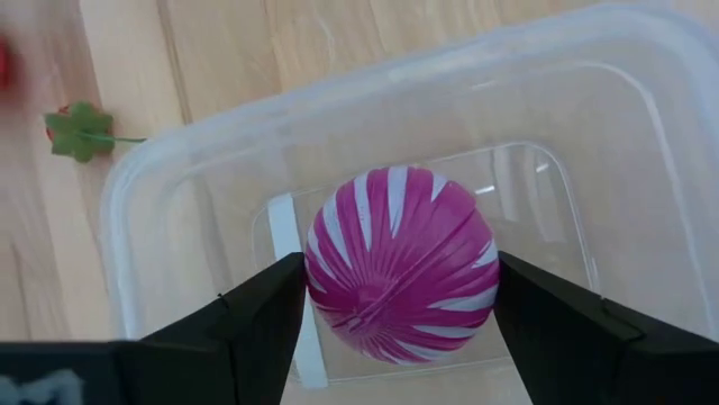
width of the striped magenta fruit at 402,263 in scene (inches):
2
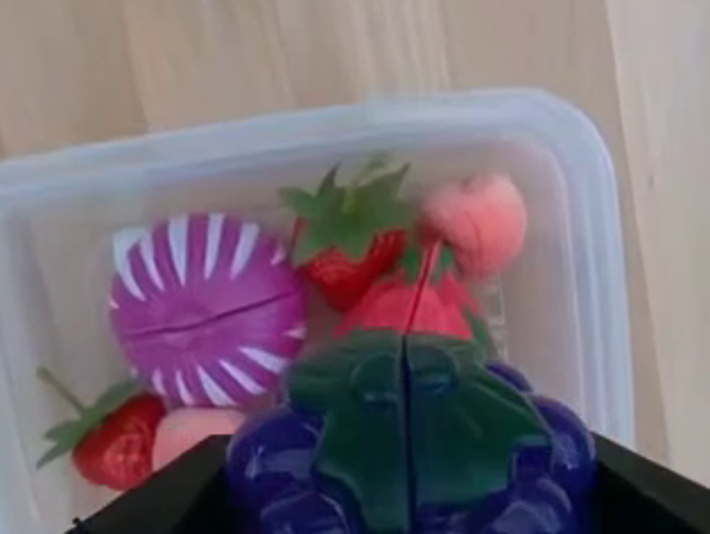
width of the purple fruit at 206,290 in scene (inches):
2
